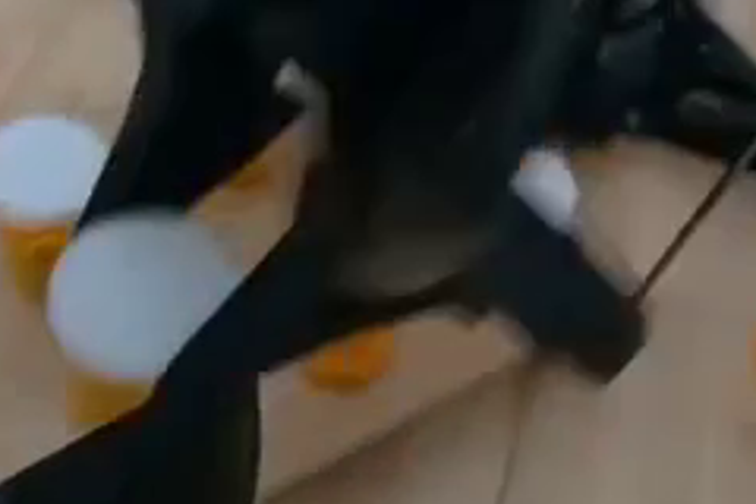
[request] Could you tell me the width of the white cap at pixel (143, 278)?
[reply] 4.7 cm
